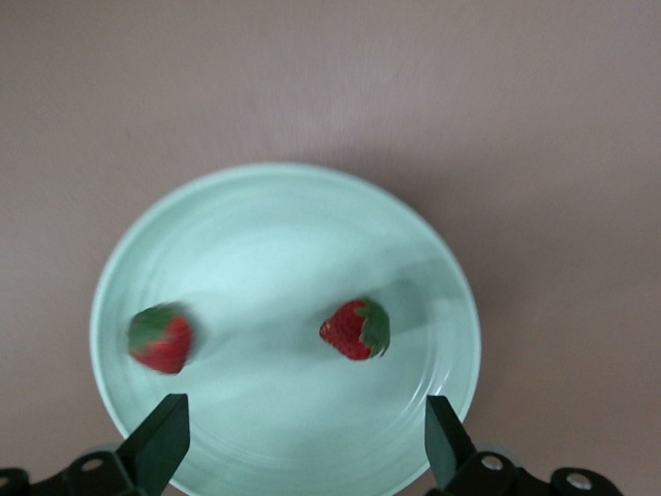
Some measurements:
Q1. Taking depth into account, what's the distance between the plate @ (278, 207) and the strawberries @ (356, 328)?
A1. 2.8 inches

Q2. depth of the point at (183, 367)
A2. 8.9 inches

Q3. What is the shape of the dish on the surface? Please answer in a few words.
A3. Round and shallow.

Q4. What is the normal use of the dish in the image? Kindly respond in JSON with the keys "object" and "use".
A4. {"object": "plate", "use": "holding and serving food"}

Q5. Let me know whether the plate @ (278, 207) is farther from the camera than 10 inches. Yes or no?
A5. no

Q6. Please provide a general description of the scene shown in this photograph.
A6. Two red strawberries with green leaves rest on a round, pale green plate, which sits on a plain brownish surface. The dark fingers of a gripper extend into view from the lower left and lower right. The plate is otherwise empty.

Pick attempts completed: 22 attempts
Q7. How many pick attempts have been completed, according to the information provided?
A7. A total of 22 attempts have been completed.

